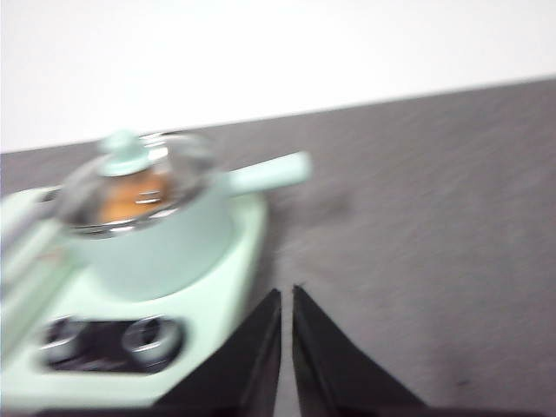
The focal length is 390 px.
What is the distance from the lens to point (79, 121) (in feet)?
2.751

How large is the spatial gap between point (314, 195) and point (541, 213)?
26.5cm

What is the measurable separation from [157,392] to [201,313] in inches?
2.76

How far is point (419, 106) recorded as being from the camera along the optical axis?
687 millimetres

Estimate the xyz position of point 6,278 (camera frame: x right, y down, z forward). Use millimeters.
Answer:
(-252, 64, 356)

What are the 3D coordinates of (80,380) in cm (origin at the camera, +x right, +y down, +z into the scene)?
(-16.0, 13.6, 30.8)

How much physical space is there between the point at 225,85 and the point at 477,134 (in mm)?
451

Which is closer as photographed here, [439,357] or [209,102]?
[439,357]

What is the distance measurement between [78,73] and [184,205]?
24.03 inches

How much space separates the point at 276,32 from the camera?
0.687 meters

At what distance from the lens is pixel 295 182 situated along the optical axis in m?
0.391

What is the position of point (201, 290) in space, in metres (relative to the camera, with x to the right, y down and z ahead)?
(-0.077, 0.076, 0.360)

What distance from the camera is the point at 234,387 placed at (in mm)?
72

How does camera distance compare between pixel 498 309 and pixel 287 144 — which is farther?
pixel 287 144

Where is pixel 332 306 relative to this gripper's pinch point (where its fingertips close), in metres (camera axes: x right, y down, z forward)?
(0.046, 0.068, 0.264)

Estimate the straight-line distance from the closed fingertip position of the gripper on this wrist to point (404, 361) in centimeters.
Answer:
24.9

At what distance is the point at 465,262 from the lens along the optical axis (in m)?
0.399

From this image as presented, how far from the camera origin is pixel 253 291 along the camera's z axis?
42.0cm

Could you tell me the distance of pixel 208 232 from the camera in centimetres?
36.2

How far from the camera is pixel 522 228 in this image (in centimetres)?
42.0

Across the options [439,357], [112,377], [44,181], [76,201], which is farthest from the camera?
[44,181]

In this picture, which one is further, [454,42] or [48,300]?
[454,42]

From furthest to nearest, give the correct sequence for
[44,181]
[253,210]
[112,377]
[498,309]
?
[44,181] → [253,210] → [498,309] → [112,377]

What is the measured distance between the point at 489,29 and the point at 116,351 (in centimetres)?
70.0

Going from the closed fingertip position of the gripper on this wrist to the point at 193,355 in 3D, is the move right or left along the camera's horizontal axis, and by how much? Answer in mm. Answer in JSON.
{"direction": "left", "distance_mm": 72}

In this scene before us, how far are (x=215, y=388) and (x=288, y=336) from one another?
310 mm

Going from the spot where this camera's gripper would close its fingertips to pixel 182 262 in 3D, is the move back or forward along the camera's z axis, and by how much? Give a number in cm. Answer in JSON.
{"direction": "forward", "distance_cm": 23.0}
